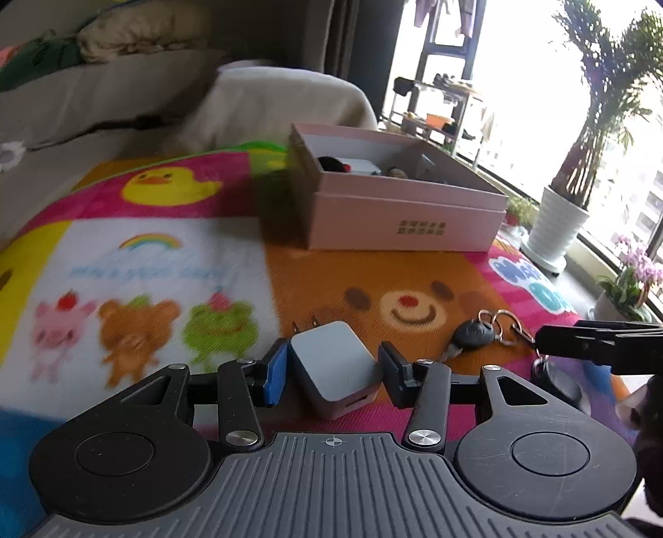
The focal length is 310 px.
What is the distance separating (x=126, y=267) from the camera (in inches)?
7.65

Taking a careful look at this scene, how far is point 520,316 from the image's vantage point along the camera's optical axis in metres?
0.227

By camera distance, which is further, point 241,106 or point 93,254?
point 241,106

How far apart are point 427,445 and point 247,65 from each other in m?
0.851

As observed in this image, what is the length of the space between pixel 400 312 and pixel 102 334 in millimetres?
196

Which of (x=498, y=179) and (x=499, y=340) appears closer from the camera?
(x=499, y=340)

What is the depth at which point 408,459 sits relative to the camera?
55 mm

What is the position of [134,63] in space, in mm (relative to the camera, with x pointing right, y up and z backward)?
(-634, 674, -669)

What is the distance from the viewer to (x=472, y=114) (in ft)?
6.638

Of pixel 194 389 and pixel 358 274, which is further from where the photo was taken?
pixel 358 274

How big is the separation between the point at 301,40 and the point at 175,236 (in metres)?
0.779

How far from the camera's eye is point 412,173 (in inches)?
16.70

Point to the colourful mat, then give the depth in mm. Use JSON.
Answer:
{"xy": [166, 257], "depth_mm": 214}

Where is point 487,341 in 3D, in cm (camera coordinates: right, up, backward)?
(10.6, -4.7, -18.9)

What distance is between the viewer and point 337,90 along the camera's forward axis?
1.454ft

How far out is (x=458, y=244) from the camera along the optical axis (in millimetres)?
285

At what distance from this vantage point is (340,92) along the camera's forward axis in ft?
1.462

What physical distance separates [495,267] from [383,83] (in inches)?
38.41
